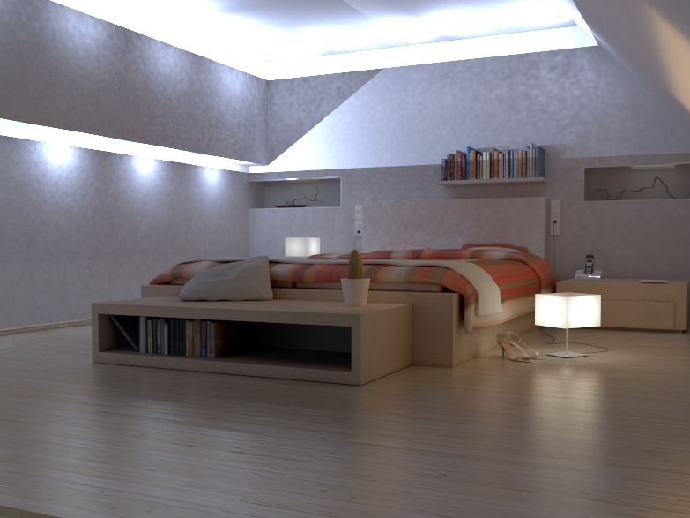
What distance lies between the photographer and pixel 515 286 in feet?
15.7

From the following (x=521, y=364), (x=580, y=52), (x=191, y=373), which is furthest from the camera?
(x=580, y=52)

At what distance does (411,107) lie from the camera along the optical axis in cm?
709

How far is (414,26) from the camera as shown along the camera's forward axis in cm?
648

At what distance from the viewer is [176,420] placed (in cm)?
266

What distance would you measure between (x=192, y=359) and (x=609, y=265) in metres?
3.97

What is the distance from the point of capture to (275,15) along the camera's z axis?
242 inches

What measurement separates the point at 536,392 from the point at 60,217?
3.75 meters

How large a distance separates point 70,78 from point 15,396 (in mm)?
2927

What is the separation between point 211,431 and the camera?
2.50 meters

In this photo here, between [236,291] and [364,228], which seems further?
[364,228]

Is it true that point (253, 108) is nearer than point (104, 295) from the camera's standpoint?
No

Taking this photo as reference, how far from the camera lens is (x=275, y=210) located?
7705 millimetres

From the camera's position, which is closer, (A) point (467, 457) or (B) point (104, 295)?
(A) point (467, 457)

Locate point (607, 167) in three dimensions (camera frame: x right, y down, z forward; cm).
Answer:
(218, -76, 654)

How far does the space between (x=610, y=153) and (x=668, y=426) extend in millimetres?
4183

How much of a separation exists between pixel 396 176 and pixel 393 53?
1.12 m

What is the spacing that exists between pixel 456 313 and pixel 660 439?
4.98ft

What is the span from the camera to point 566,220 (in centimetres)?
653

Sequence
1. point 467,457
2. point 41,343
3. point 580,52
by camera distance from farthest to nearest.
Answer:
point 580,52 → point 41,343 → point 467,457

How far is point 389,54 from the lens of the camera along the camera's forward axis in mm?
7166

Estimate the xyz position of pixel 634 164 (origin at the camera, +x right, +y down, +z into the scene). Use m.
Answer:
(2.31, -0.75, 6.30)

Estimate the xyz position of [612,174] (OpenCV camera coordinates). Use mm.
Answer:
(2260, -713, 6657)
